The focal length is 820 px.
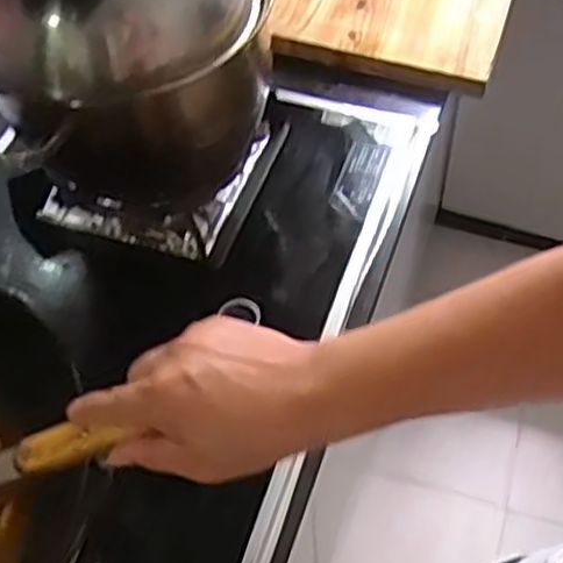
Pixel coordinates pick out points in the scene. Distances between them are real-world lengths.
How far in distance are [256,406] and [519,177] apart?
1.392m

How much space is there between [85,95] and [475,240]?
4.388 ft

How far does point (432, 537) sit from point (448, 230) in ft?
2.385

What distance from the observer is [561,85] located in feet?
4.718

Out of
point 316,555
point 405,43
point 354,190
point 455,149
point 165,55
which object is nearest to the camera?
point 165,55

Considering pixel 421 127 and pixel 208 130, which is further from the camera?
pixel 421 127

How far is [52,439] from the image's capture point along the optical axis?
1.683 feet

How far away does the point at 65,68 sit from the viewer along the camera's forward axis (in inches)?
25.87

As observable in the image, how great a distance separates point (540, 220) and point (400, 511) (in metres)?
0.744

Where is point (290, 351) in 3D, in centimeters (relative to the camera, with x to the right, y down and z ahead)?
(0.6, 3.9, 47.5)

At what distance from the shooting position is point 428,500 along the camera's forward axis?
1.405 metres

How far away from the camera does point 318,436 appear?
458 millimetres

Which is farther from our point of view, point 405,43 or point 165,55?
point 405,43

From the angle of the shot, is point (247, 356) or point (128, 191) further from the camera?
point (128, 191)

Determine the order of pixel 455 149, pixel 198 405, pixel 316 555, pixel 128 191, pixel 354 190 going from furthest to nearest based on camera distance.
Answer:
pixel 455 149 → pixel 316 555 → pixel 354 190 → pixel 128 191 → pixel 198 405

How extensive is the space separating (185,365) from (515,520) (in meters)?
1.182

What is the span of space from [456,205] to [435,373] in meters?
1.398

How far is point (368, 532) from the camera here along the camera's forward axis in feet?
4.616

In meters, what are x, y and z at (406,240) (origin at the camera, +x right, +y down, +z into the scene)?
(0.295, -0.097, 1.896)

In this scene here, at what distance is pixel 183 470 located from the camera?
0.477 m

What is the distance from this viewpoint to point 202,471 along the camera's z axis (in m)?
0.474

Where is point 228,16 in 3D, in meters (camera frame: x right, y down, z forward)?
(-0.047, -0.235, 0.712)

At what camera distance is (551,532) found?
1.476 meters
